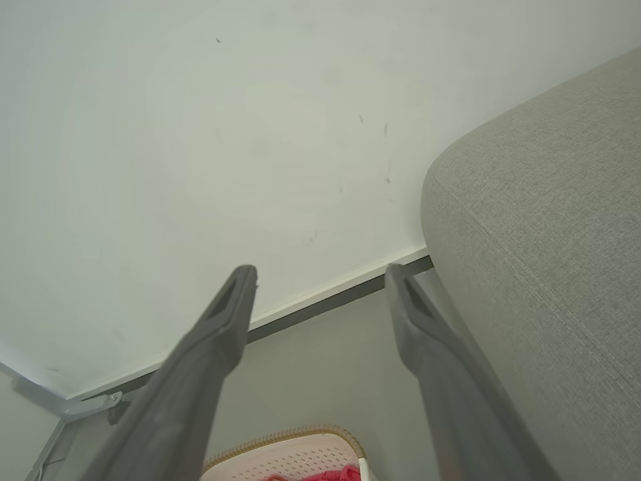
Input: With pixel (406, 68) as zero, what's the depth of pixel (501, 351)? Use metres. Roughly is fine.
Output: -0.22
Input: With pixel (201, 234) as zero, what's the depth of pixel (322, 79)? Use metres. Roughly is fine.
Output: -0.14
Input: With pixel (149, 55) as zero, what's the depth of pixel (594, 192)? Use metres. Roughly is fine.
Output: -0.26
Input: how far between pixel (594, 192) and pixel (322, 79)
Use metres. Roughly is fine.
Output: 0.42
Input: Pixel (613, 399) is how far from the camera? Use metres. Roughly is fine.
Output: 0.18
